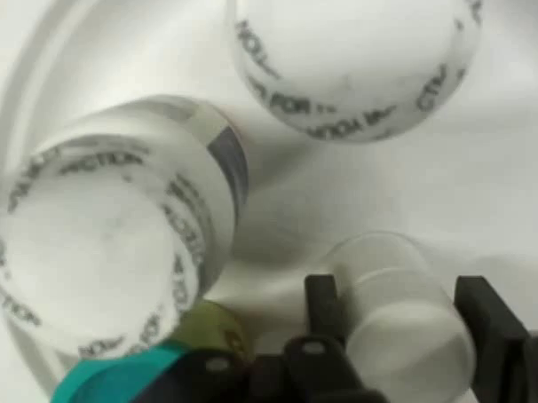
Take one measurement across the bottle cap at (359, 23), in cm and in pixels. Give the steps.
Physical span ~ 3.9 cm
Opposite edges: (232, 23), (480, 23)
Span in the image = 480 - 232 = 248 px
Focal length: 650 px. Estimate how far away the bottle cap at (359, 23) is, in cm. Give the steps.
Depth = focal length * physical span / span in the image = 650 * 3.9 / 248 = 10.2 cm
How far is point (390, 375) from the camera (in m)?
0.15
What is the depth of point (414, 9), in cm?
10.1
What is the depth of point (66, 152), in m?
0.11
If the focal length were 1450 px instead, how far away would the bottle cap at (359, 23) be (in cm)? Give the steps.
Depth = focal length * physical span / span in the image = 1450 * 3.9 / 248 = 22.8 cm
